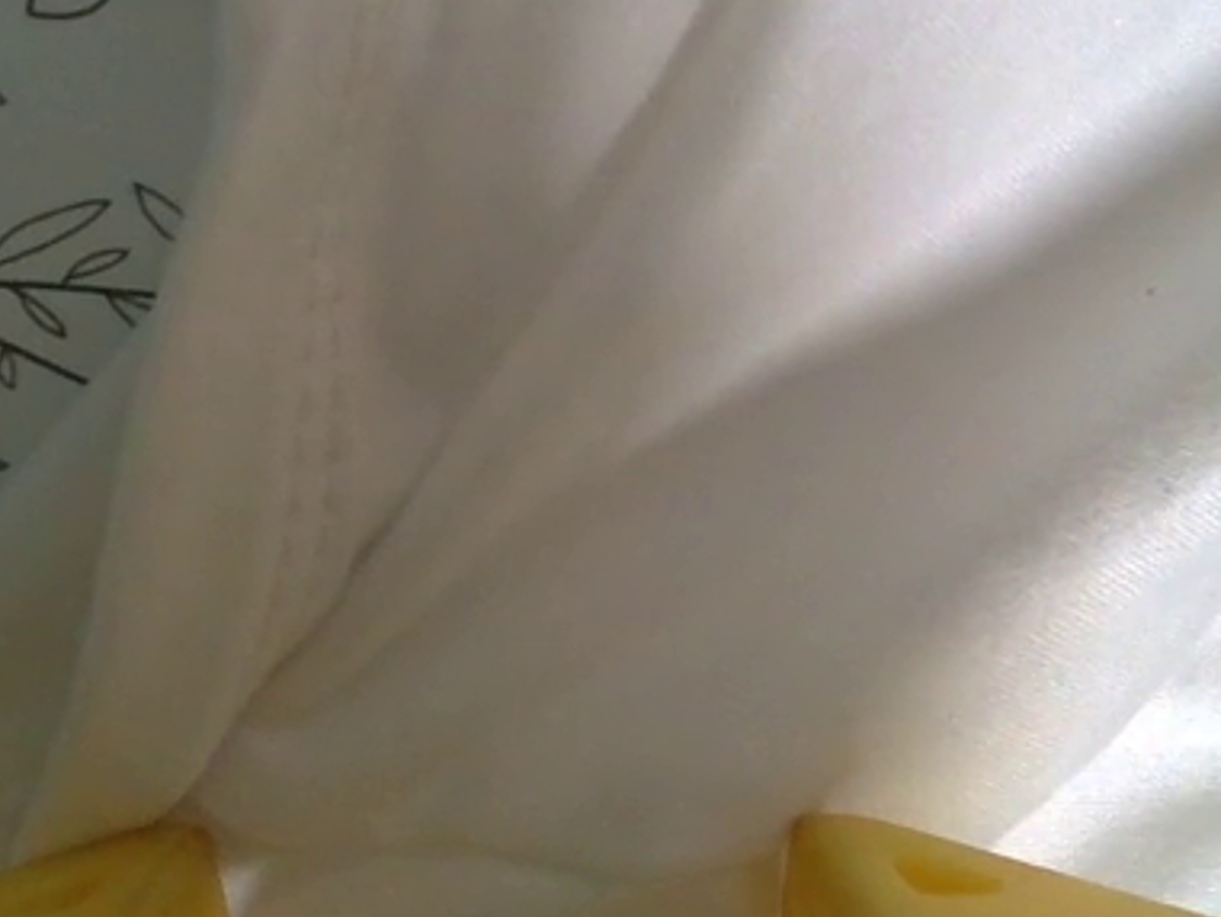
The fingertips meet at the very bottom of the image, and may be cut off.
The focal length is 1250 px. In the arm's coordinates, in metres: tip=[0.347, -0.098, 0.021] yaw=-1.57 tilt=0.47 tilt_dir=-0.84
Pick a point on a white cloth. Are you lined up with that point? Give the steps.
White cloth: pixel (719, 286)
Where the gripper would land: (484, 860)
Error right in the picture ≈ 0.019 m
Error up in the picture ≈ 0.044 m
Picture right, in the arm's axes = (cos(yaw), sin(yaw)) = (cos(-1.57), sin(-1.57)) = (0.001, -1.000)
Picture up, in the arm's axes = (-sin(yaw), cos(yaw)) = (1.000, 0.001)
Move = error right × picture right + error up × picture up = 0.019 × (0.001, -1.000) + 0.044 × (1.000, 0.001) = (0.044, -0.019) m
New position = tip + move = (0.347, -0.098) + (0.044, -0.019) = (0.391, -0.117) m
Distance to move = √(0.044² + (-0.019)²) = 0.048 m
Lined up (within 0.02 m)? 0.048 ≥ 0.02, so no
